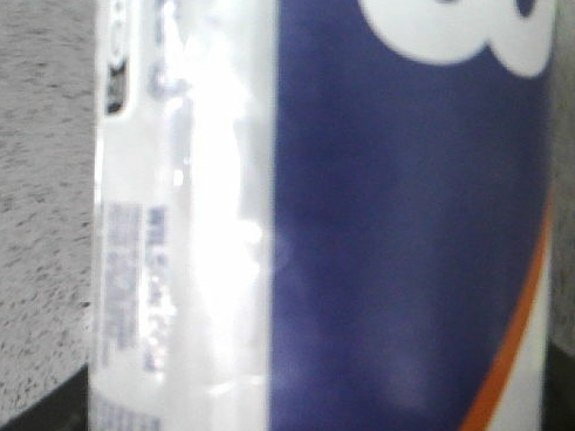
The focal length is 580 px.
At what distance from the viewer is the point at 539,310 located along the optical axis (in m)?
0.078

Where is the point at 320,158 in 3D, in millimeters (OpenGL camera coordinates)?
(4, 6, -64)

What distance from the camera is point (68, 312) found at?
269 millimetres

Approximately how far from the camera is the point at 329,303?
0.212ft

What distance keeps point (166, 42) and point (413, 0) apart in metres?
0.029

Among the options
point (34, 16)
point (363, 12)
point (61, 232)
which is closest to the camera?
point (363, 12)

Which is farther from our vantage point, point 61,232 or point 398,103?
point 61,232

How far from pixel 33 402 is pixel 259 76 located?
252mm

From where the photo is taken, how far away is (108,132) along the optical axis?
0.075 m

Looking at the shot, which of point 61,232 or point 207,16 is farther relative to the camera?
point 61,232

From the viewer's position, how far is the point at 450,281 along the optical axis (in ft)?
0.223

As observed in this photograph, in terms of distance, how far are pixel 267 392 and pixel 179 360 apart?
0.036 feet

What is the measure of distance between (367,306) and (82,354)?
9.02 inches

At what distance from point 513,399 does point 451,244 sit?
2.3cm

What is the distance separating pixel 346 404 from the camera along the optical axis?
0.066m

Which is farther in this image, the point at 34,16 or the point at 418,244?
the point at 34,16

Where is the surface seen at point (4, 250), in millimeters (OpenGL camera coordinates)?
(-133, -16, -280)

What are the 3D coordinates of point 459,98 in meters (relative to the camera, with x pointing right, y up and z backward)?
(0.020, 0.014, -0.067)

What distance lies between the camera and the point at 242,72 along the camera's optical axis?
63 mm

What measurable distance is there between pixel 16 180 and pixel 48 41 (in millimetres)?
71

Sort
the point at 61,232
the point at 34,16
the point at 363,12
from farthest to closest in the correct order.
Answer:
the point at 34,16 → the point at 61,232 → the point at 363,12

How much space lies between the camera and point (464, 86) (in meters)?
0.067

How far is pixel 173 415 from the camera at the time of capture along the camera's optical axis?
0.223 ft
